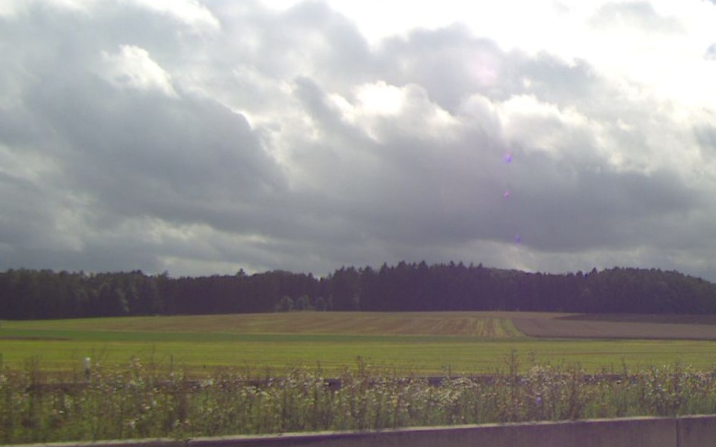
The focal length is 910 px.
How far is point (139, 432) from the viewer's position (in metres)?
5.27

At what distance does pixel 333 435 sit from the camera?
553 centimetres

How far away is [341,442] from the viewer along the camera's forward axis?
556 centimetres

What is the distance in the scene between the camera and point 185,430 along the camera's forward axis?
5.51m

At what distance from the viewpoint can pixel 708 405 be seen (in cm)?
667

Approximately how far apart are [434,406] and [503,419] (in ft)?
1.63

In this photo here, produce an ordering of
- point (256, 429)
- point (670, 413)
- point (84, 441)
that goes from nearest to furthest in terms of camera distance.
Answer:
point (84, 441) → point (256, 429) → point (670, 413)

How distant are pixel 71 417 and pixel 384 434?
1765mm

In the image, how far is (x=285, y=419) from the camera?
19.0ft

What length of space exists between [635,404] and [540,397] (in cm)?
80

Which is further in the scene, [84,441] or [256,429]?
[256,429]

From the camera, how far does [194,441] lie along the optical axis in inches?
208

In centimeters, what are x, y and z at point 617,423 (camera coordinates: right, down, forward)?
(186, 137, 622)

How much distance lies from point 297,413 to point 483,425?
120 centimetres

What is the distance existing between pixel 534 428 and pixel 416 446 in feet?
2.86

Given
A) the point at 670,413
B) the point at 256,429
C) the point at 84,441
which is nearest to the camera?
the point at 84,441

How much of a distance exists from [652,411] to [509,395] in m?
1.15

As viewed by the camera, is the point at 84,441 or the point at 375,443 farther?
the point at 375,443

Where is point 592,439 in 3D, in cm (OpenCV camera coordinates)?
(164, 145, 611)

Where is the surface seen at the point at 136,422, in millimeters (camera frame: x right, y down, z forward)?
(-1255, 1116, 5507)

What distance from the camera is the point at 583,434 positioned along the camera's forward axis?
6.07 m

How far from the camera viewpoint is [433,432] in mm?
5722
